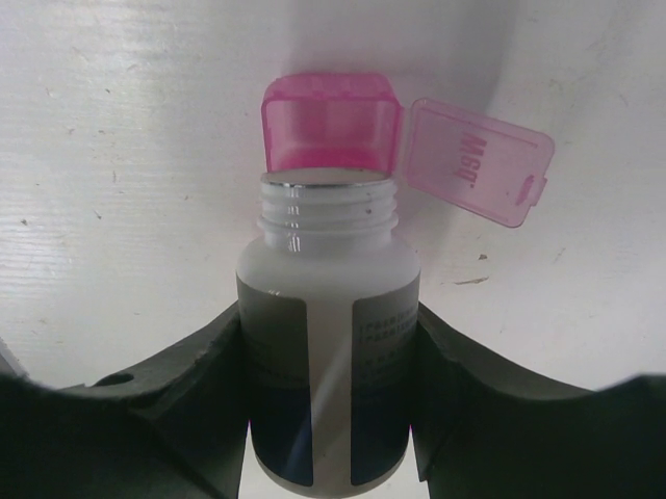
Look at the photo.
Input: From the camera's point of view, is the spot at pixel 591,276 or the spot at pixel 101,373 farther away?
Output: spot at pixel 101,373
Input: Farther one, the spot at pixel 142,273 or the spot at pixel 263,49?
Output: spot at pixel 142,273
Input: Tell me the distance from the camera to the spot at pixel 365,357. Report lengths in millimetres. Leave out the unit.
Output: 97
